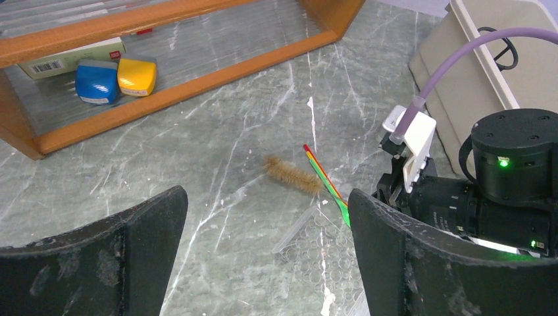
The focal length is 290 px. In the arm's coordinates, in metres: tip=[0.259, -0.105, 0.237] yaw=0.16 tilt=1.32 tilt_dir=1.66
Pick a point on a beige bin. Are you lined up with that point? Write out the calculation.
Beige bin: pixel (475, 91)
Spot straight below the gripper: (221, 246)
Gap right in the image ≈ 0.339 m
Gap up in the image ≈ 0.223 m
Image right, in the arm's axes = (cos(yaw), sin(yaw)) = (cos(0.16), sin(0.16)) = (0.987, 0.159)
Image up, in the arm's axes = (-sin(yaw), cos(yaw)) = (-0.159, 0.987)
Move = gap right × image right + gap up × image up = 0.339 × (0.987, 0.159) + 0.223 × (-0.159, 0.987) = (0.299, 0.274) m
Goal = tip + move = (0.259, -0.105) + (0.299, 0.274) = (0.558, 0.169) m
Distance to move = √(0.299² + 0.274²) = 0.406 m
Lined up (within 0.02 m)? 0.406 ≥ 0.02, so no
